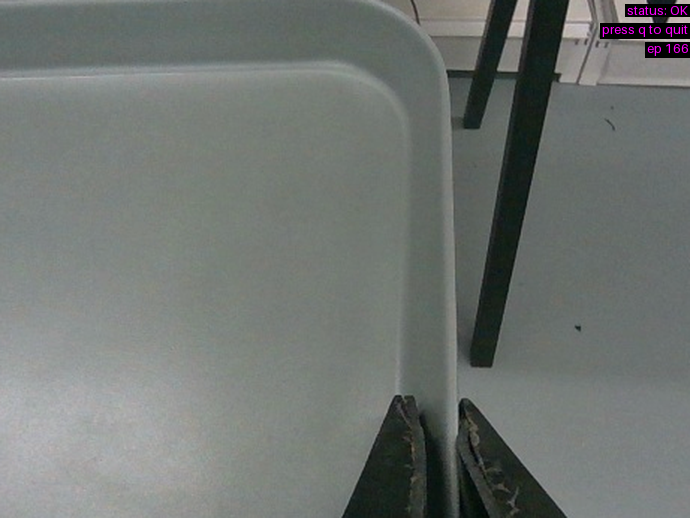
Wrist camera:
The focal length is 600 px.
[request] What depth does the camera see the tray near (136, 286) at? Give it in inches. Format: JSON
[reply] {"result_in": 4.9}
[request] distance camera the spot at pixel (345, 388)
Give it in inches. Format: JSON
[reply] {"result_in": 4.3}
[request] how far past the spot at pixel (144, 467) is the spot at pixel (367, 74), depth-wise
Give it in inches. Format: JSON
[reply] {"result_in": 1.7}
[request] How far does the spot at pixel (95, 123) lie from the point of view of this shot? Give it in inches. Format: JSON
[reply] {"result_in": 5.9}
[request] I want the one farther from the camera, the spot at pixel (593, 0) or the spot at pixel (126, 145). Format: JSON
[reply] {"result": "spot at pixel (593, 0)"}
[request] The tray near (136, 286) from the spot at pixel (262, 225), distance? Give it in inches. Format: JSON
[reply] {"result_in": 1.1}
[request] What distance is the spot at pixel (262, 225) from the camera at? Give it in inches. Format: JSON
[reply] {"result_in": 5.1}
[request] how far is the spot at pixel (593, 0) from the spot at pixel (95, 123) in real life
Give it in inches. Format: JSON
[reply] {"result_in": 55.0}
